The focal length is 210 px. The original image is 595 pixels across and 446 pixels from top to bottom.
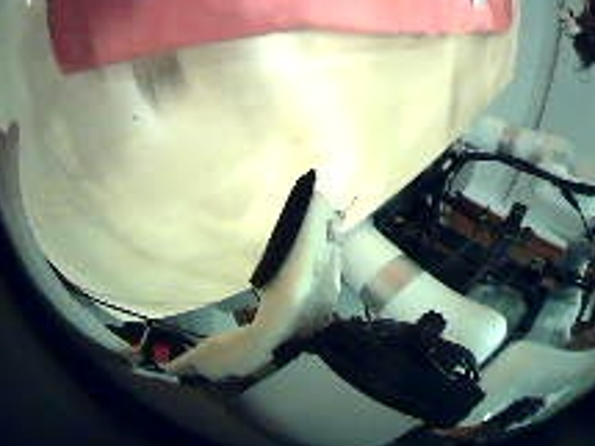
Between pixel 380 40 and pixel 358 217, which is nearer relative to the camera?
pixel 380 40

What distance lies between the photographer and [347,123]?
18.9 cm

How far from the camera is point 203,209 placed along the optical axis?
7.80 inches

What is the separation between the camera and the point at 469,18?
0.377ft

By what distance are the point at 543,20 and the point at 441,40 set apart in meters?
1.059

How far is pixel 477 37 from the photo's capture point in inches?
6.71

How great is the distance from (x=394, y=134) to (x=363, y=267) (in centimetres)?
19.4

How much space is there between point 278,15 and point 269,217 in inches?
7.52

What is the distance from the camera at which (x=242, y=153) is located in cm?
17.0

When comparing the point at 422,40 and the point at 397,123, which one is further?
the point at 397,123

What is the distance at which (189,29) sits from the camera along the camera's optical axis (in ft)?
0.249

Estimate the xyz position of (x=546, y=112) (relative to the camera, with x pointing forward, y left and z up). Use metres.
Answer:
(0.553, -1.355, 0.345)

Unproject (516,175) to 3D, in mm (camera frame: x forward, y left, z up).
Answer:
(1032, -1491, 82)

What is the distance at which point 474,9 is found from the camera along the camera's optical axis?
106 millimetres

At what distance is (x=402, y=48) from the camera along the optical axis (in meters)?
0.144

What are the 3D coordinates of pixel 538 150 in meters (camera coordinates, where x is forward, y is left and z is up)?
(0.281, -0.534, 0.064)

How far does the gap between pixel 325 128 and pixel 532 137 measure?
521 millimetres

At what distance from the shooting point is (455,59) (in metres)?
0.187

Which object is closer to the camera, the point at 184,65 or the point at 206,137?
the point at 184,65

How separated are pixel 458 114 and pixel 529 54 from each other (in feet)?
3.170

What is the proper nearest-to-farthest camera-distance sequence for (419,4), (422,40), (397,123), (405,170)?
1. (419,4)
2. (422,40)
3. (397,123)
4. (405,170)

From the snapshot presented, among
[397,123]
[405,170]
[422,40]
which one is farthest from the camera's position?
[405,170]

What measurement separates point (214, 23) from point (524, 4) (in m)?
1.307
